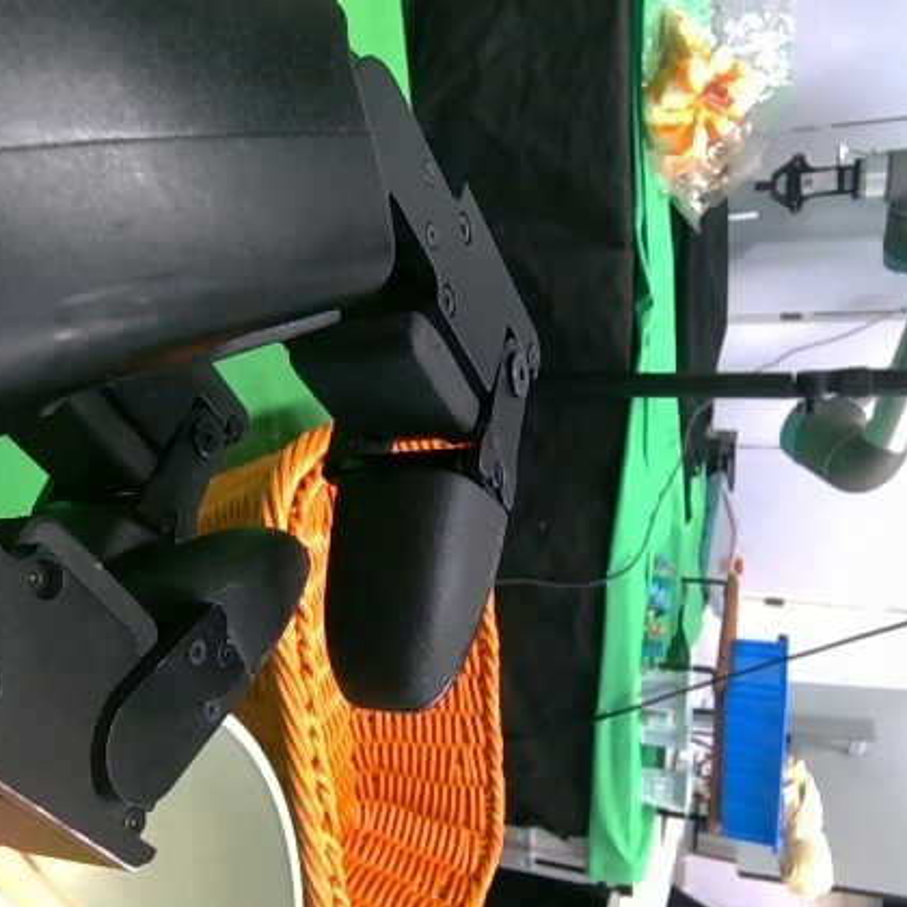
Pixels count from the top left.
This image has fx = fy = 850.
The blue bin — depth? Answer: 107.2 cm.
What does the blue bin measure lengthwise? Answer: 25.9 cm.
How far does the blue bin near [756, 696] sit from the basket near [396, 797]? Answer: 72.7 cm.
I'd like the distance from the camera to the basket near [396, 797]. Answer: 50.0 cm.
